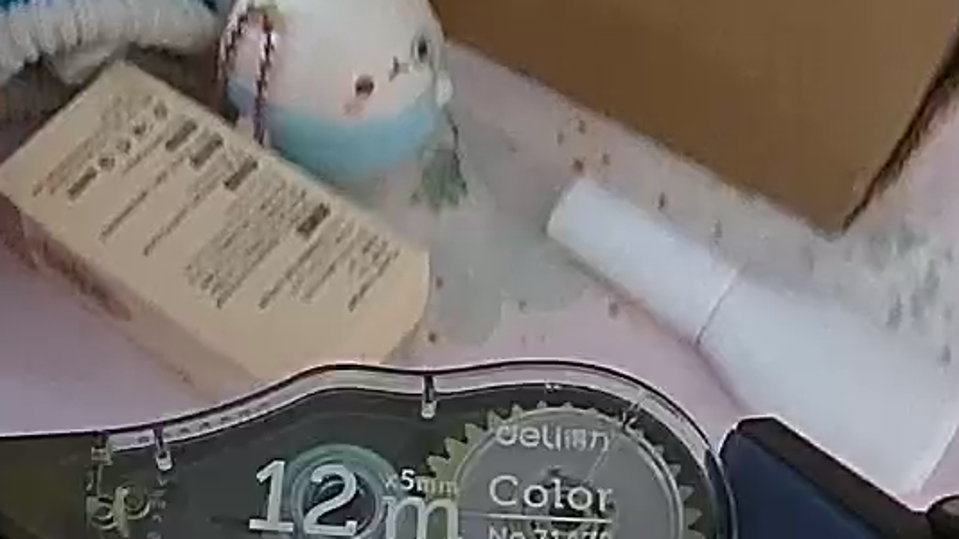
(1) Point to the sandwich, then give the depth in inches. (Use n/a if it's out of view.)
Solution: n/a
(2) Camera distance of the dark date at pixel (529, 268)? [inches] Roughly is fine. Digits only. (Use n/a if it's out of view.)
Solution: n/a
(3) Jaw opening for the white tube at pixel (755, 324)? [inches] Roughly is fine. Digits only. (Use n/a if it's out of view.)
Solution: 1
